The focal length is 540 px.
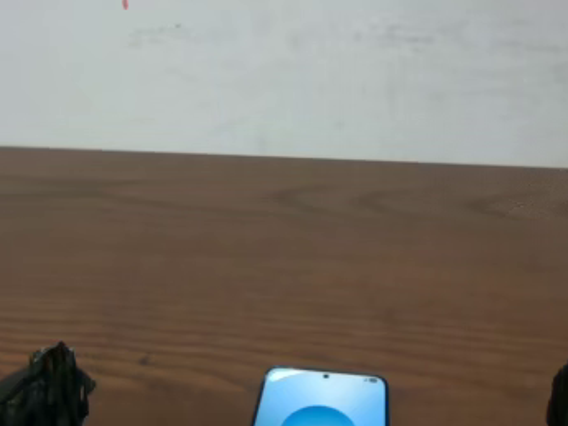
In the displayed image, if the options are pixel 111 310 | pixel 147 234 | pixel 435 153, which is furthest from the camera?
pixel 435 153

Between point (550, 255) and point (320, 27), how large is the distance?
1.052 feet

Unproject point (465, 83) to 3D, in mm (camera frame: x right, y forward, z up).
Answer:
(200, 576, 144)

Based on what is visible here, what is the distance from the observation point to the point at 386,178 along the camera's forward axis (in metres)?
0.580

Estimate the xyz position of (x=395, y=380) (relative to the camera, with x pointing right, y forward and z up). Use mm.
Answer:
(70, 331, -104)

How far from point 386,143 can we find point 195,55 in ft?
0.770

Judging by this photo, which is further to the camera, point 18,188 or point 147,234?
point 18,188

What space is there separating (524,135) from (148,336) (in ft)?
1.545

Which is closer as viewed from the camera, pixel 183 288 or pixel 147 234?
pixel 183 288

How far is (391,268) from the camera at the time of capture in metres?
0.435

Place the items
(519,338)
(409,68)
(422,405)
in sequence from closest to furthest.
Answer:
1. (422,405)
2. (519,338)
3. (409,68)

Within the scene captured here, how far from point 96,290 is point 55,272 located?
4.4cm

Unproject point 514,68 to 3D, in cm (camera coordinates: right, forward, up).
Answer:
(25.2, 56.6, 15.9)

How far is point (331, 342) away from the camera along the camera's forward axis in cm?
36.0

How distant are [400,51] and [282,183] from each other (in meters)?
0.190

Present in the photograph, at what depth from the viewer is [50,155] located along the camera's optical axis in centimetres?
62.4

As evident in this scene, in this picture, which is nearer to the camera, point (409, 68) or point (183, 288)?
point (183, 288)

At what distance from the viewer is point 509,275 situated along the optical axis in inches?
16.86

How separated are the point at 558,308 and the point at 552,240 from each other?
4.06 inches

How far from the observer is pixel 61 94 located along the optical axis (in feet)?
1.991

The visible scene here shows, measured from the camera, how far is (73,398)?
0.328 feet

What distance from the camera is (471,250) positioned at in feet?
1.508

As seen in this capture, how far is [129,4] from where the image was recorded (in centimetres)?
55.7
